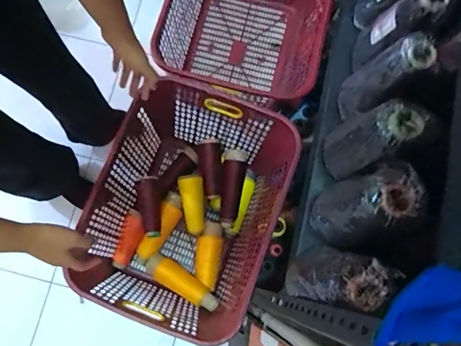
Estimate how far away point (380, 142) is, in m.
0.528
